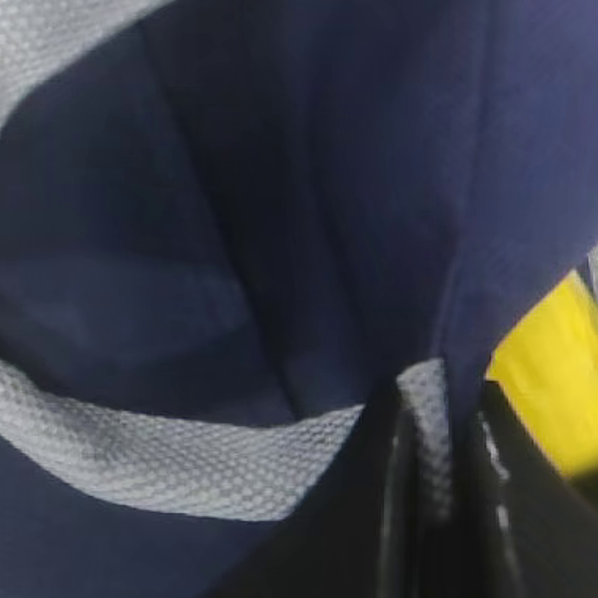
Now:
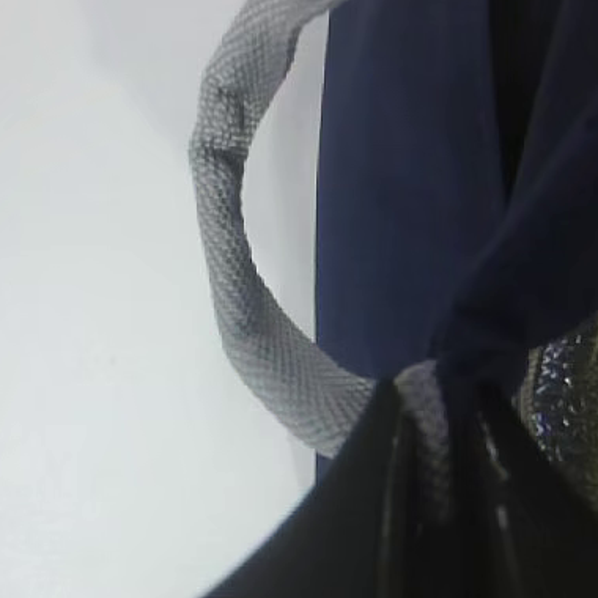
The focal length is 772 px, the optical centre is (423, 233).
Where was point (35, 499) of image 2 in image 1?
out of view
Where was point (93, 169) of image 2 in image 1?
out of view
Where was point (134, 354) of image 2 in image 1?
out of view
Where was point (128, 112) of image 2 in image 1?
out of view
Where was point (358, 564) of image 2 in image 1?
on the gripper
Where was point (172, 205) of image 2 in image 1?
out of view
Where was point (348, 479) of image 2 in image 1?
on the gripper
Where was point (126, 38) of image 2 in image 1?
out of view
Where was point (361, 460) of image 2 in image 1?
on the gripper
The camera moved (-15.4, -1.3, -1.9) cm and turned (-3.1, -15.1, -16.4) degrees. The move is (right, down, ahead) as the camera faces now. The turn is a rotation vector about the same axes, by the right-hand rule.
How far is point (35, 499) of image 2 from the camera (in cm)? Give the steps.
Same point in image 1: out of view, so can't triangulate
Estimated depth ≈ 24.6 cm
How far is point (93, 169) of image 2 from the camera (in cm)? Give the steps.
Same point in image 1: out of view, so can't triangulate
Estimated depth ≈ 25.4 cm
